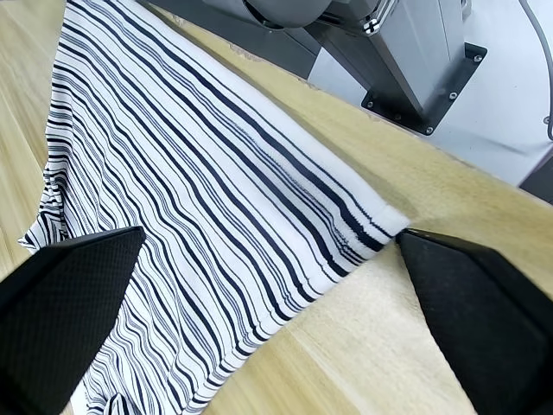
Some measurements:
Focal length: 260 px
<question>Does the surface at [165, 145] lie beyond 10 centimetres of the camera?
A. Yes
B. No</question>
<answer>A. Yes</answer>
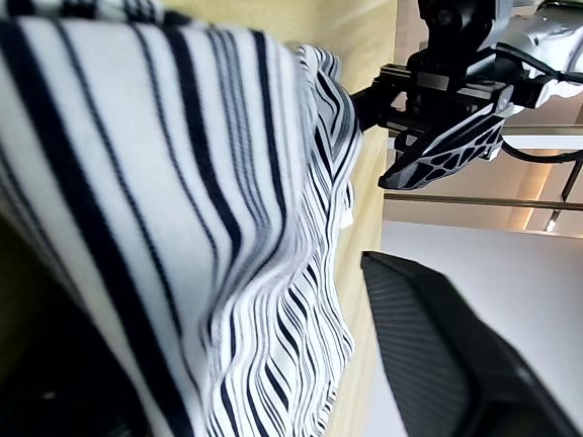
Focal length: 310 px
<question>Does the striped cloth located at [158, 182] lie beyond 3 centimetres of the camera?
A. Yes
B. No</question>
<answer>A. Yes</answer>
